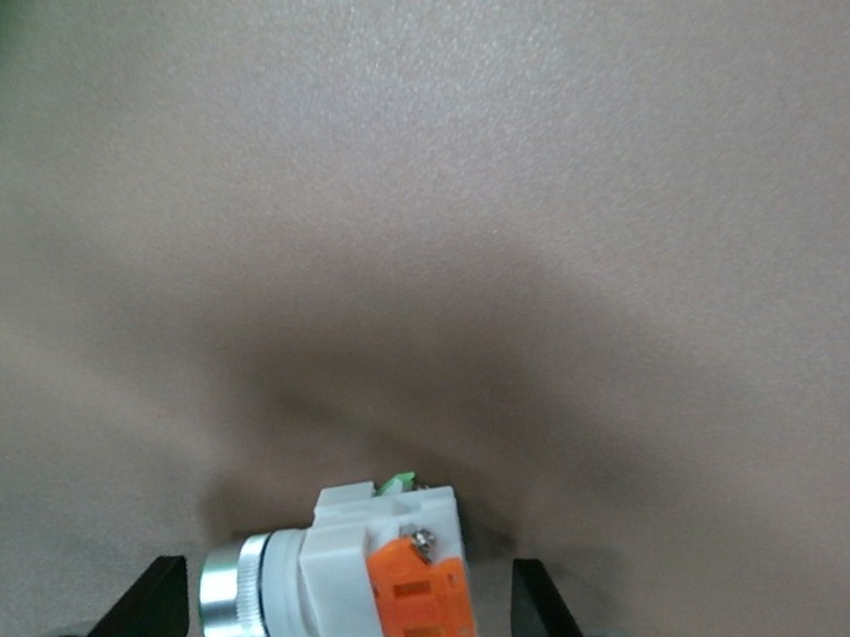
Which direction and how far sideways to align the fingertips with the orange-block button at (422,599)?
Right: 1.8 cm
